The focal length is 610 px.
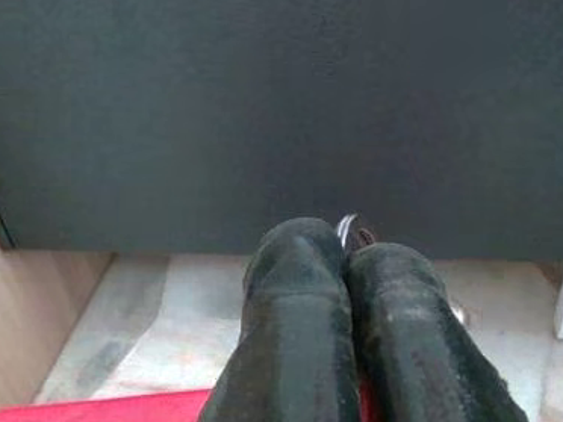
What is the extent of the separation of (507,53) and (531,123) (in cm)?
7.9

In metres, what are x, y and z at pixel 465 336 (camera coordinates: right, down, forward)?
(0.021, 0.014, 0.068)

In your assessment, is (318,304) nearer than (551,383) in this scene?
Yes

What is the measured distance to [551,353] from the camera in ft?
2.844

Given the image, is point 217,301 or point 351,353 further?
point 217,301

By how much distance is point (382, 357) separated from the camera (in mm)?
65

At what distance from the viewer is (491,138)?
0.614 meters

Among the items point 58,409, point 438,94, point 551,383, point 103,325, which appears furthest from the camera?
point 103,325

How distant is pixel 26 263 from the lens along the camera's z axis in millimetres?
857

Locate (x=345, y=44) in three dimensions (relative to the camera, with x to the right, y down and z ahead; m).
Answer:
(0.060, -0.155, 0.579)

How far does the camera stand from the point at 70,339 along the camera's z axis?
0.973 metres

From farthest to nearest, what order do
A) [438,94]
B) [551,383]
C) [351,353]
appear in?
[551,383] → [438,94] → [351,353]

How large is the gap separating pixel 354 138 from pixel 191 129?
173 millimetres

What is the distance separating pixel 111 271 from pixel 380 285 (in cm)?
108.5

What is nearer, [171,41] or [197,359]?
[171,41]

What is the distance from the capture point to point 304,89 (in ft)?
2.009

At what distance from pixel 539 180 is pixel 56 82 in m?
0.511

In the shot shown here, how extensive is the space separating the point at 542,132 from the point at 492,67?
0.292 feet

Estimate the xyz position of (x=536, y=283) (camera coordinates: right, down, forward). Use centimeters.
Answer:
(42.3, 12.0, 98.9)

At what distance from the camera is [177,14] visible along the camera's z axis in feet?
1.923

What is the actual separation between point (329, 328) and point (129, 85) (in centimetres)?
61.2

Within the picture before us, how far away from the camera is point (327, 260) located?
0.261 feet

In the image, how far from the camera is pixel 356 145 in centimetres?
64.1
